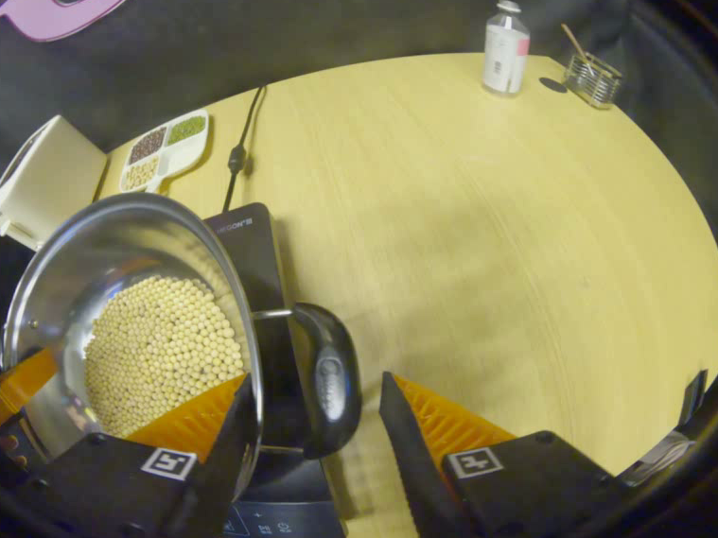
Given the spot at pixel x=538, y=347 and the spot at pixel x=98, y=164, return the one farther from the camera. Between the spot at pixel x=538, y=347 and the spot at pixel x=98, y=164, the greater distance from the camera belongs to the spot at pixel x=98, y=164.
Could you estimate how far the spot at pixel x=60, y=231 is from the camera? Looking through the camera, the spot at pixel x=60, y=231 is about 156 millimetres away.
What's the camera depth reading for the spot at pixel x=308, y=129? Looking through the camera, the spot at pixel x=308, y=129 is about 362 millimetres away.
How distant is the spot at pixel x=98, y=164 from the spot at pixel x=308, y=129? From the spot at pixel x=308, y=129 to the spot at pixel x=98, y=164 it is 374 millimetres.
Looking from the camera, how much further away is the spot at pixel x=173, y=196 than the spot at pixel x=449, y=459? Subtracting the depth of the spot at pixel x=449, y=459 from that of the spot at pixel x=173, y=196 gives 262 millimetres.
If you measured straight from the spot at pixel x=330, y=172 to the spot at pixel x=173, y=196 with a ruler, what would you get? Going straight from the spot at pixel x=330, y=172 to the spot at pixel x=173, y=196 covers 210 millimetres.
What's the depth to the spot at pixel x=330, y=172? The scene depth at the spot at pixel x=330, y=172 is 327 millimetres.
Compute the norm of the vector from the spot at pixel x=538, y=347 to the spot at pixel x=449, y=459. Taking depth into account, the spot at pixel x=538, y=347 and the spot at pixel x=449, y=459 are 209 millimetres apart.
